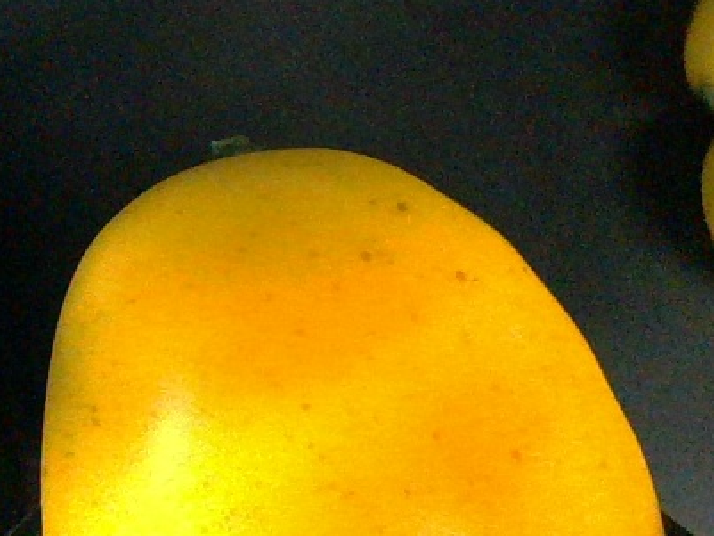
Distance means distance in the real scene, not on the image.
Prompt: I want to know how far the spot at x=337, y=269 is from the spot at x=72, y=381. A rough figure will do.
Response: 30 millimeters

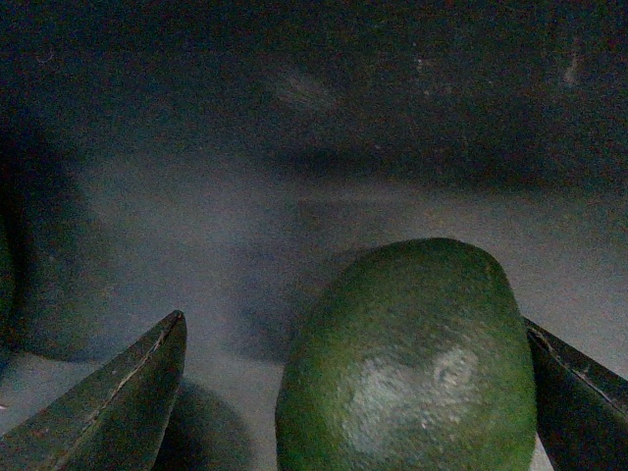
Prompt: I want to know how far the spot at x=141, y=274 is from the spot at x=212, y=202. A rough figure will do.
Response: 34 millimeters

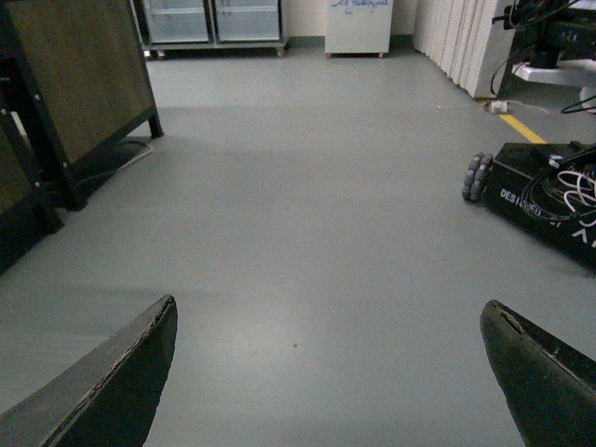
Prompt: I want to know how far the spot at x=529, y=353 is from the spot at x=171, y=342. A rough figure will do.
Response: 85 millimeters

